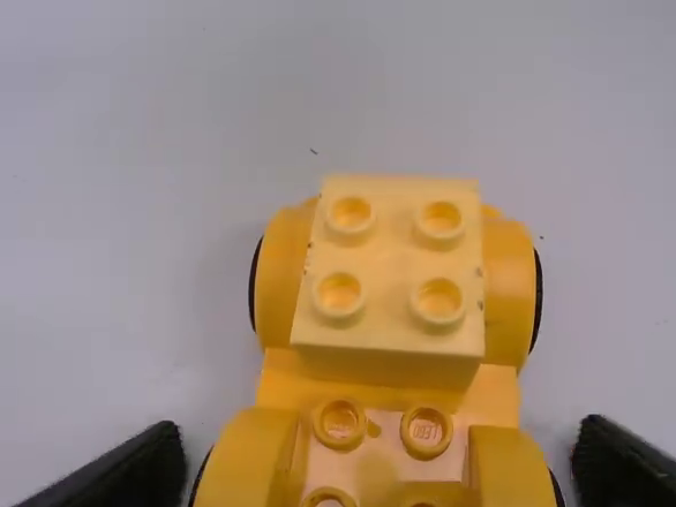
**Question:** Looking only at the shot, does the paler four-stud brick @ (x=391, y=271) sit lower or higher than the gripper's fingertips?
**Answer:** Higher.

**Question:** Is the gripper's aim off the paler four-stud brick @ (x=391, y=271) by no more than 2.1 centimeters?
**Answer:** No.

